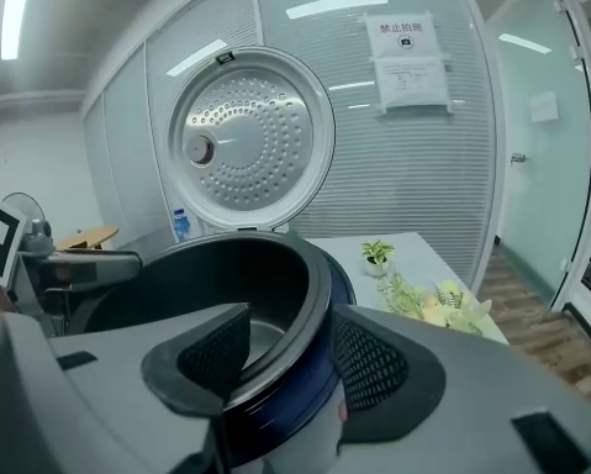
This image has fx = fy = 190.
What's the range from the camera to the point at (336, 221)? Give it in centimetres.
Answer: Its depth is about 97.2 cm.
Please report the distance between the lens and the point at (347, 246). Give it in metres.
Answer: Around 0.645 m.
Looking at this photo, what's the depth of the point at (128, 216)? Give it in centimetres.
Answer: The point at (128, 216) sits about 172.3 cm away.
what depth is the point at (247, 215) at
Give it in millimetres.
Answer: Its depth is about 271 mm.
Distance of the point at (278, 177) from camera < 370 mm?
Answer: Yes.
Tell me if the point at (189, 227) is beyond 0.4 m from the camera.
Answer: Yes.
